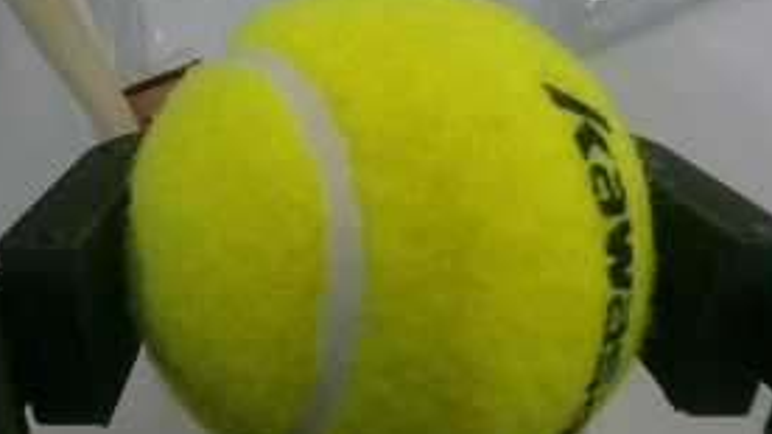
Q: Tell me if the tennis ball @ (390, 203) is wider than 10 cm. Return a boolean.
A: False
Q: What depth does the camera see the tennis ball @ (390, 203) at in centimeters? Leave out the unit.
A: 4.9
